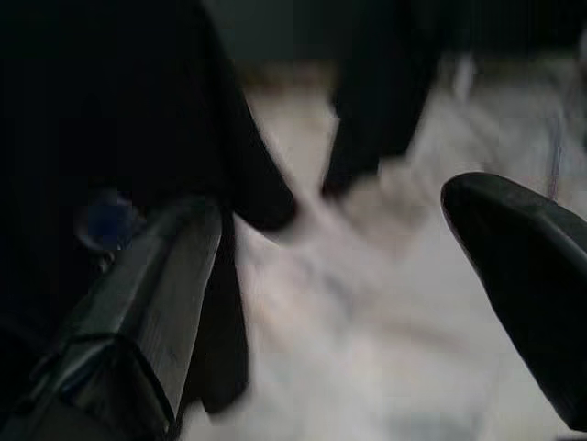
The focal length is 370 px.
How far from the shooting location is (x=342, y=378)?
30.78 inches

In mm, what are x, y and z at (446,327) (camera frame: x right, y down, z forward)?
(347, 246, 832)

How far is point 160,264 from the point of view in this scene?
0.067 metres

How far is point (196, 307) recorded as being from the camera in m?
0.080

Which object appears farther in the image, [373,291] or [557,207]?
[373,291]

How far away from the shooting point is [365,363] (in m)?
0.796

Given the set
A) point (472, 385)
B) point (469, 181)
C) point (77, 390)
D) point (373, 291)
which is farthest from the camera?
point (373, 291)

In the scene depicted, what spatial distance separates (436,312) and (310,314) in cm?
29.2

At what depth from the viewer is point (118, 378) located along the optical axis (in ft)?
0.219

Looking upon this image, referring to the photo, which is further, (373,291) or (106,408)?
(373,291)

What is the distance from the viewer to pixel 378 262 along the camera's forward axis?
3.119 ft

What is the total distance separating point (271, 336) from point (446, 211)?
30.99 inches

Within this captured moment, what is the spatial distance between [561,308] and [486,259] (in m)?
0.020

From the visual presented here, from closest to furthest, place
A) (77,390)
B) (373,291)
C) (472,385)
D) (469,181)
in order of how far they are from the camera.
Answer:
(77,390) < (469,181) < (472,385) < (373,291)

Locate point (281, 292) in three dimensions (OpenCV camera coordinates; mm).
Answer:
(-29, 181, 904)

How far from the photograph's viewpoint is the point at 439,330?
82.9cm

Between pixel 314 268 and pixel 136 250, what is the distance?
0.887m

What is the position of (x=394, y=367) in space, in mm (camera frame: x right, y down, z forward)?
(219, 318, 789)

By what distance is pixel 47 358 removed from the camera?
6.5cm

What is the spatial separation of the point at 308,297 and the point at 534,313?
839mm

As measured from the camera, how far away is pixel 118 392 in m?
0.067

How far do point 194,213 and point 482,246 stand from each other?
67 mm
